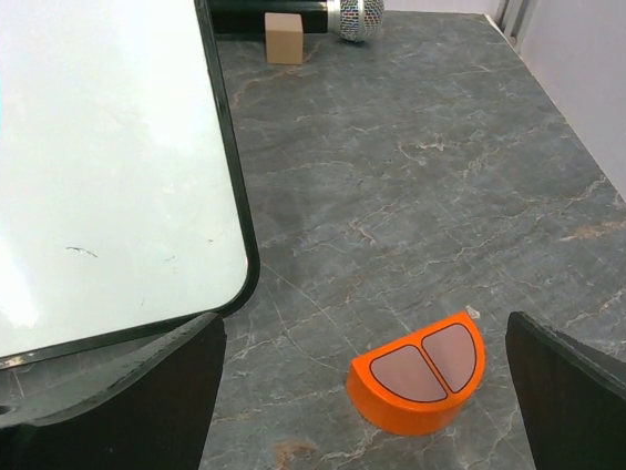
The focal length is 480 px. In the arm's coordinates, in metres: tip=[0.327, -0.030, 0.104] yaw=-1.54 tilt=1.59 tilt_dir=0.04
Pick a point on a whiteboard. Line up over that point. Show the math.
Whiteboard: at (78, 227)
Spot straight below the gripper: (343, 436)
Offset right in the picture ≈ -0.120 m
Offset up in the picture ≈ 0.059 m
Picture right, in the arm's axes = (cos(yaw), sin(yaw)) = (cos(-1.54), sin(-1.54)) = (0.031, -1.000)
Picture up, in the arm's axes = (-sin(yaw), cos(yaw)) = (1.000, 0.031)
Move = offset right × picture right + offset up × picture up = -0.120 × (0.031, -1.000) + 0.059 × (1.000, 0.031) = (0.055, 0.122) m
Goal = tip + move = (0.327, -0.030) + (0.055, 0.122) = (0.382, 0.092) m
Length of the move = √(0.055² + 0.122²) = 0.134 m
Already lined up (within 0.02 m)? 0.134 ≥ 0.02, so no
